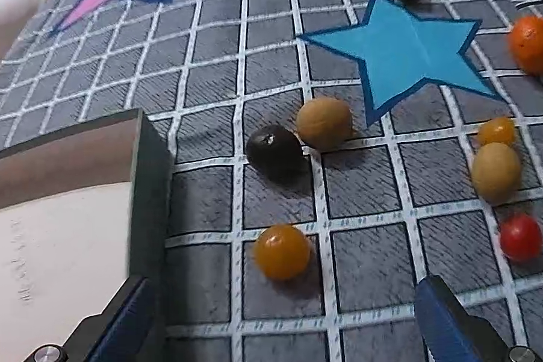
Input: To bring the brown fruit located at x=325, y=126 to the tangerine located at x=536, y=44, should the robot move it toward the left or the right side of the image?
A. right
B. left
Output: A
Input: Does the brown fruit located at x=325, y=126 span more than 0.04 m in width?
A. Yes
B. No
Output: B
Input: To get to the brown fruit located at x=325, y=126, must the tray located at x=24, y=240 move right or left in the picture?
A. left
B. right
Output: B
Input: In the wrist camera image, which vertical direction is the brown fruit located at x=325, y=126 from the tangerine? Pick down or up.
A. down
B. up
Output: A
Input: To head to the tray located at x=24, y=240, should the tangerine move down or up in the image?
A. up
B. down
Output: B
